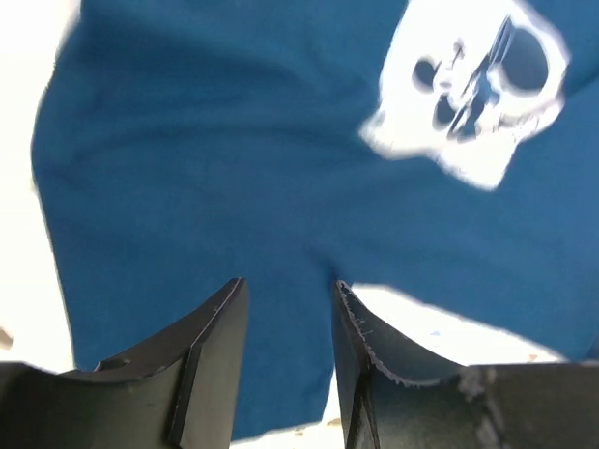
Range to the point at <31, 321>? I'd estimate 20.6 cm.
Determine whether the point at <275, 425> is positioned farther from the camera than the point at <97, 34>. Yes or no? yes
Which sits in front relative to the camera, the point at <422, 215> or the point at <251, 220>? Pretty sure it's the point at <251, 220>.
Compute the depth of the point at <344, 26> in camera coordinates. Its depth is about 25.3 cm.
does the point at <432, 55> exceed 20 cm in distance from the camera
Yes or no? yes
